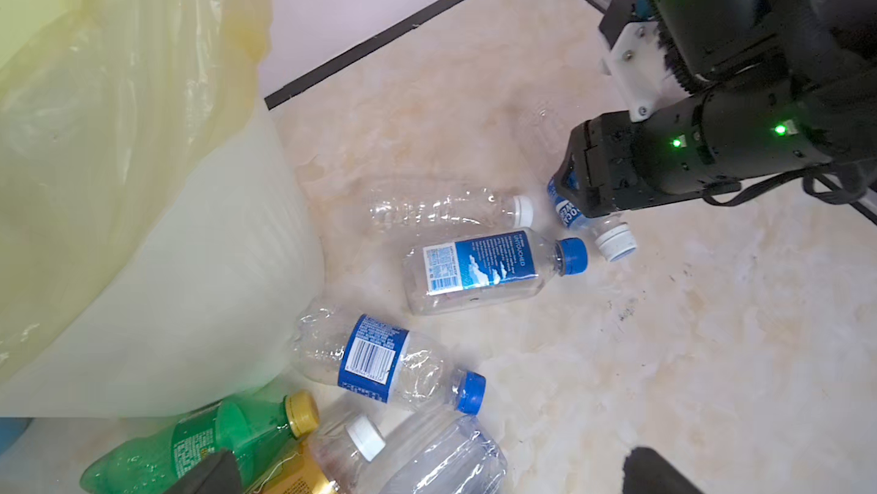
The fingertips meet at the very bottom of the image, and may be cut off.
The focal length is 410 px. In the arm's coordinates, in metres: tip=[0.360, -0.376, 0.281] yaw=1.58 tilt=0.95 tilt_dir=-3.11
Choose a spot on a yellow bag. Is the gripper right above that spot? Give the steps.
Yellow bag: at (51, 38)
Where the gripper would land: (434, 475)
Gap right in the image ≈ -0.095 m
Gap up in the image ≈ 0.094 m
Image right, in the arm's axes = (cos(yaw), sin(yaw)) = (cos(1.58), sin(1.58)) = (-0.009, 1.000)
Image up, in the arm's axes = (-sin(yaw), cos(yaw)) = (-1.000, -0.009)
Move = gap right × image right + gap up × image up = -0.095 × (-0.009, 1.000) + 0.094 × (-1.000, -0.009) = (-0.093, -0.096) m
Target = tip + move = (0.360, -0.376) + (-0.093, -0.096) = (0.267, -0.472) m
Distance to move = √((-0.093)² + (-0.096)²) = 0.134 m
Lined up (within 0.02 m)? 0.134 ≥ 0.02, so no
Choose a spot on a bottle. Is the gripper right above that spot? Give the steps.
Bottle: at (247, 426)
Where the gripper would land: (434, 475)
Gap right in the image ≈ -0.139 m
Gap up in the image ≈ 0.031 m
Image right, in the arm's axes = (cos(yaw), sin(yaw)) = (cos(1.58), sin(1.58)) = (-0.009, 1.000)
Image up, in the arm's axes = (-sin(yaw), cos(yaw)) = (-1.000, -0.009)
Move = gap right × image right + gap up × image up = -0.139 × (-0.009, 1.000) + 0.031 × (-1.000, -0.009) = (-0.030, -0.139) m
Target = tip + move = (0.360, -0.376) + (-0.030, -0.139) = (0.330, -0.515) m
Distance to move = √((-0.030)² + (-0.139)²) = 0.142 m
Lined up (within 0.02 m)? 0.142 ≥ 0.02, so no
